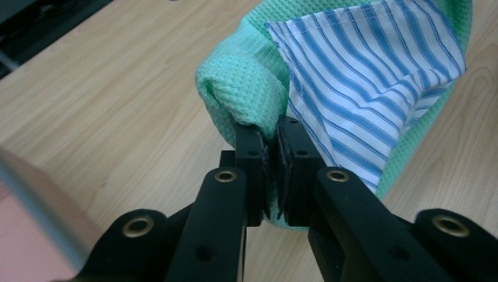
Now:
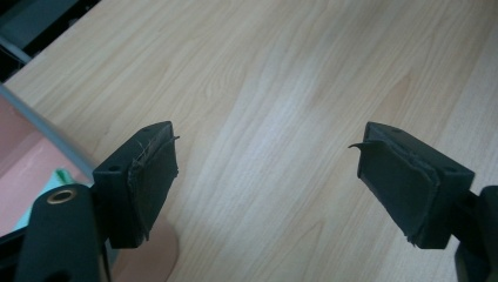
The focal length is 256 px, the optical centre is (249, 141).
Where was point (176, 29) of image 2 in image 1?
[186, 64]
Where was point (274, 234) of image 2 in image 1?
out of view
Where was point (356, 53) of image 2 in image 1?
hidden
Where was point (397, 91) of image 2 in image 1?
[433, 174]
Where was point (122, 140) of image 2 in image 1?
[124, 197]
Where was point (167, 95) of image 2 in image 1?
[178, 146]
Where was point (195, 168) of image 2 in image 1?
hidden
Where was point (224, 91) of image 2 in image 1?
hidden
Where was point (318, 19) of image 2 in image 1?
hidden
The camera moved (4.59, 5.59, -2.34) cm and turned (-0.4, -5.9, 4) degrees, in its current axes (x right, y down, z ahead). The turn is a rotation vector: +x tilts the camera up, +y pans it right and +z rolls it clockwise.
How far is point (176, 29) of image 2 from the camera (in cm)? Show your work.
Match in image 1: (186, 64)
Lens distortion: small
Corrected for the turn = (186, 64) rotated by (0.4, 5.9, -4) degrees = (208, 67)
Disparity in y = 67 − 29 = 38 px
Pixels from centre = 67 − 141 = -74 px
Depth = (focal length × move down − pixels from centre × move ahead) ÷ disparity = (256 × 5.59 − (-74) × (-2.34)) ÷ 38 = (1431.04 − 173.16) ÷ 38 = 1257.88 ÷ 38 = 33.1 cm
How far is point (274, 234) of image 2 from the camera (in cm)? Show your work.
Match in image 1: out of view, so can't triangulate
Estimated depth ≈ 18.0 cm
